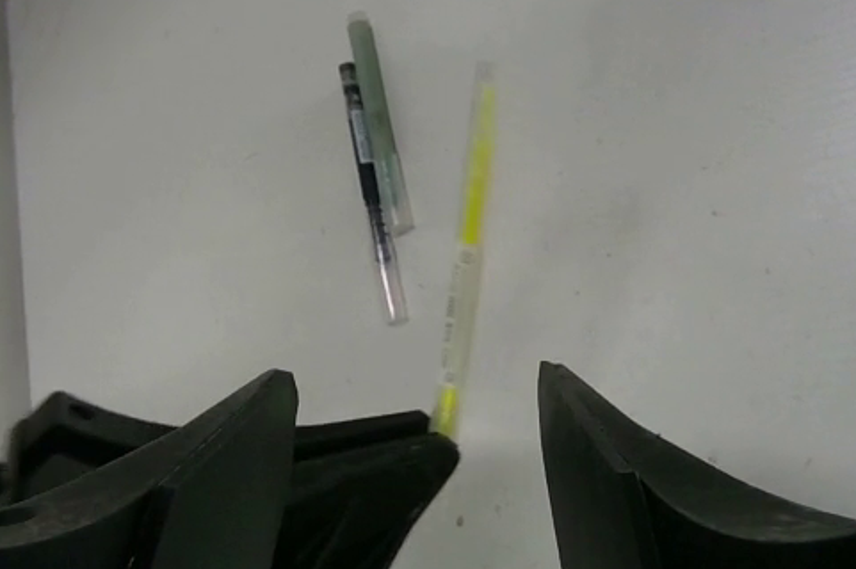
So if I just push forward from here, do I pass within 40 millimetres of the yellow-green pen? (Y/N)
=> N
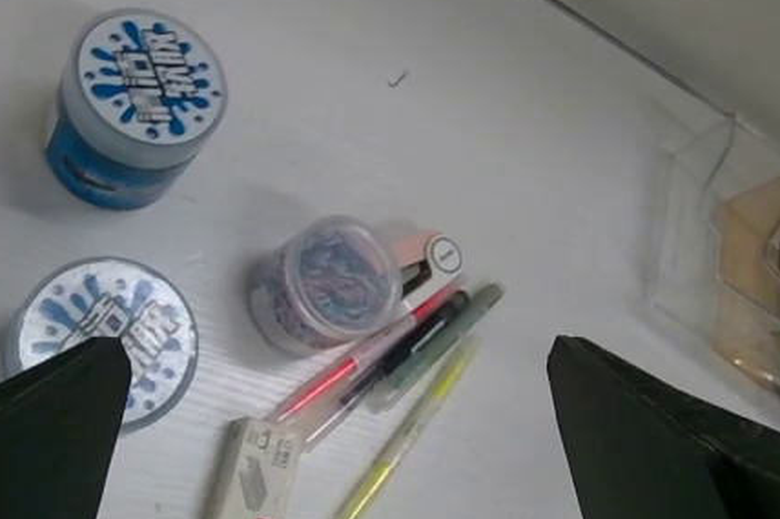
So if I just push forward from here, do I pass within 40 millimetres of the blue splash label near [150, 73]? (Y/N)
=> N
